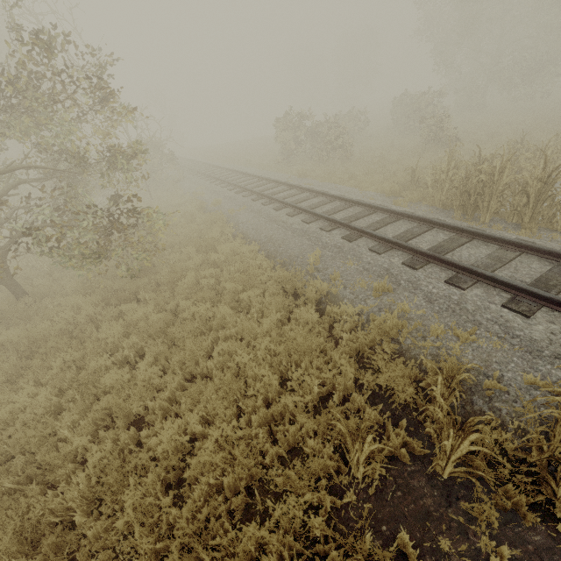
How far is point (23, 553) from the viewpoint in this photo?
135 inches

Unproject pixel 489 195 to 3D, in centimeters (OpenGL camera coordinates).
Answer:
(549, 222, -737)

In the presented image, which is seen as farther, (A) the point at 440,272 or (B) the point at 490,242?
(B) the point at 490,242

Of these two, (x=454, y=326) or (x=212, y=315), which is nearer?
(x=454, y=326)

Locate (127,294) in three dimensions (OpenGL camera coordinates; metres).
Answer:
(-4.26, -0.40, -7.81)

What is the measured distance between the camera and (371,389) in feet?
15.4

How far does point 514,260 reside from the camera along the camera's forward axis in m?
5.82

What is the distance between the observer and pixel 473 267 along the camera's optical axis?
546 centimetres

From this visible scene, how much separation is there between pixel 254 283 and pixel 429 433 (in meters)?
4.83

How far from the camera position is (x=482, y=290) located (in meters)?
5.23

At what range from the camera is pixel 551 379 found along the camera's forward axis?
3773 millimetres

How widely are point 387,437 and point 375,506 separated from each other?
821 mm

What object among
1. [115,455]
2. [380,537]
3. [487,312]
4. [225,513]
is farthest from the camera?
[487,312]

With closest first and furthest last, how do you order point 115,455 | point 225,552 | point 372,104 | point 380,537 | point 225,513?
point 225,552 < point 380,537 < point 225,513 < point 115,455 < point 372,104

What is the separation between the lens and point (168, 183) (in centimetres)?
1936

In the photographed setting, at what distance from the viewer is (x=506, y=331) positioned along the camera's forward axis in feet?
14.6

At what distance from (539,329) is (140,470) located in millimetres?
6289

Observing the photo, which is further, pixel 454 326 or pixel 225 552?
pixel 454 326

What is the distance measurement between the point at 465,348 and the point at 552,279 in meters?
2.41

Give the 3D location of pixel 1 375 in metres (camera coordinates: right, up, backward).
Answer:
(-5.91, -2.01, -5.94)

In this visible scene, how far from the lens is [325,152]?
1777 centimetres

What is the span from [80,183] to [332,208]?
377 inches
